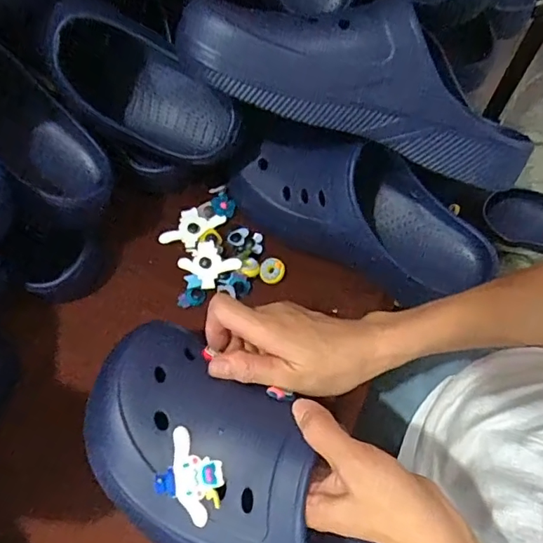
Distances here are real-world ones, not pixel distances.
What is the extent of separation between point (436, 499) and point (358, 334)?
113 millimetres

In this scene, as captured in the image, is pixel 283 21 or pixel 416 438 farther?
pixel 416 438

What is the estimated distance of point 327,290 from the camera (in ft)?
1.516

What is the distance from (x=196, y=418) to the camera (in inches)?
12.95

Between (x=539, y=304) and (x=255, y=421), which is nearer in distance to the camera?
(x=255, y=421)

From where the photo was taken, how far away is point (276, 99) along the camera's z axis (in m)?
0.369

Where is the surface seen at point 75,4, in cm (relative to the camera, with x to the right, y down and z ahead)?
(-15.6, -21.2, 39.5)

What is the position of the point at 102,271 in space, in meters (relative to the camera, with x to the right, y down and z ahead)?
(-0.158, 0.000, 0.467)

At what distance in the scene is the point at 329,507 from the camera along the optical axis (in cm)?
29.0

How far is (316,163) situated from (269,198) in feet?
0.178

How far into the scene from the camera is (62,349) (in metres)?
0.436

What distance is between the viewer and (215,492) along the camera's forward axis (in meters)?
0.311

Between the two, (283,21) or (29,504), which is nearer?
(283,21)

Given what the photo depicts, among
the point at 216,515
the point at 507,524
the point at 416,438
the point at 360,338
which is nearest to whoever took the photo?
the point at 216,515

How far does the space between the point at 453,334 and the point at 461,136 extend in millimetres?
148

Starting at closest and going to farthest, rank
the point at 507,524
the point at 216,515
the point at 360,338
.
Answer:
the point at 216,515
the point at 360,338
the point at 507,524

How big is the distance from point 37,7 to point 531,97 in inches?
55.02

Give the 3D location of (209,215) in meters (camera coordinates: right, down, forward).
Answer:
(-0.062, -0.056, 0.494)

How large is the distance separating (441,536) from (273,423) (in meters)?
0.117

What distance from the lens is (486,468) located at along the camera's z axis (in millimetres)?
432

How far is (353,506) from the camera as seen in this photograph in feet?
0.932

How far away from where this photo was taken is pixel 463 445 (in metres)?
0.454

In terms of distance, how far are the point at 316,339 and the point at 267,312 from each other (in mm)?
41
